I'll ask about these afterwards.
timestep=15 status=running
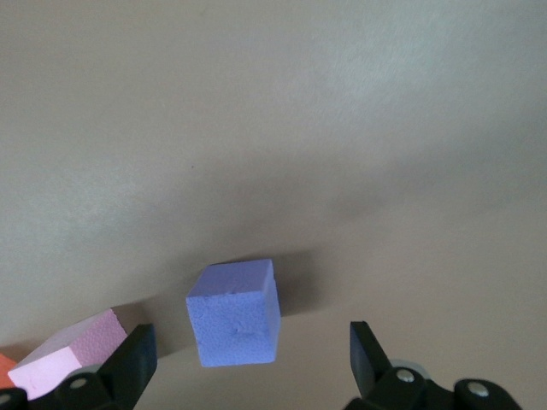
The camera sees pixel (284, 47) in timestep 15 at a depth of 250 millimetres.
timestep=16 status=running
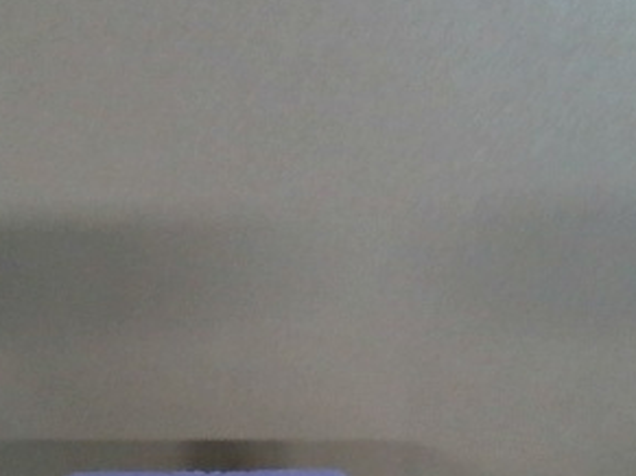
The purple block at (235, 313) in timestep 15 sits 230 millimetres from the camera.
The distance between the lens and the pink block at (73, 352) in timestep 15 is 262 millimetres.
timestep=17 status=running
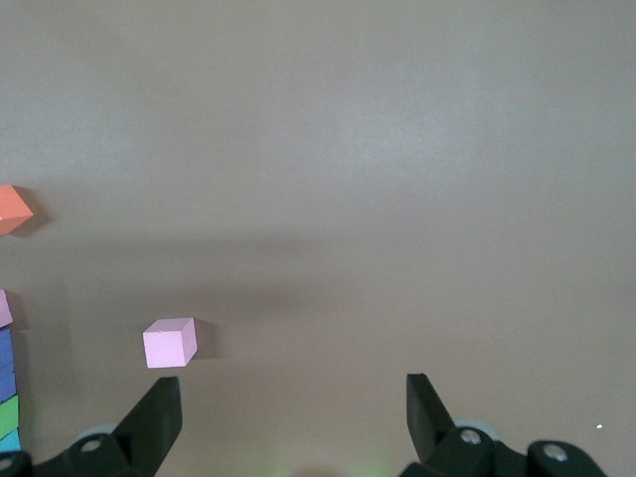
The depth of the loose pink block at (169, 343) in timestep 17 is 595 millimetres.
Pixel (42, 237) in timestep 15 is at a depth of 304 millimetres.
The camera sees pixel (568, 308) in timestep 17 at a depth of 631 millimetres.
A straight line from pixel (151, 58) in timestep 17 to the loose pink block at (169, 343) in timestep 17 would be 443 millimetres long.
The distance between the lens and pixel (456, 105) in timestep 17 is 586 millimetres.
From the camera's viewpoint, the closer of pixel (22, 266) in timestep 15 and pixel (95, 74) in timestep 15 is pixel (95, 74) in timestep 15.
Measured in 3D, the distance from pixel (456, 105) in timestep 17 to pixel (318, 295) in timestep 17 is 371 millimetres.
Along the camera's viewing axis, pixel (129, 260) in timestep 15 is 302 millimetres out.
